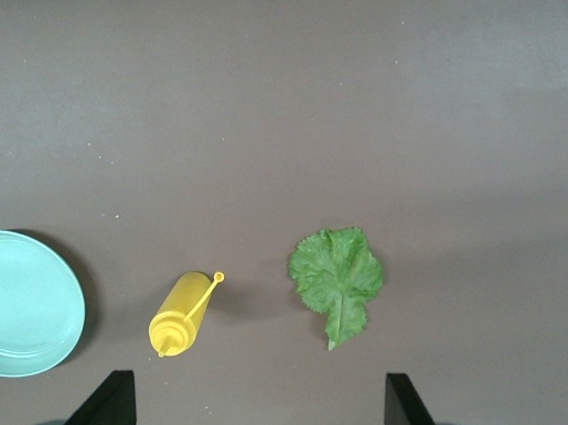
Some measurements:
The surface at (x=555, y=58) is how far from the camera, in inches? 20.9 in.
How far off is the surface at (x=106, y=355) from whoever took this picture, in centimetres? 58.4 cm.
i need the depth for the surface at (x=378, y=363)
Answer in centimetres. 59.3 cm.
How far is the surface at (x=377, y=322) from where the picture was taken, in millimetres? 583 mm.
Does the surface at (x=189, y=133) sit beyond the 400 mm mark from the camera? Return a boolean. True
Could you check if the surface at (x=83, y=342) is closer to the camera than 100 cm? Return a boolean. True
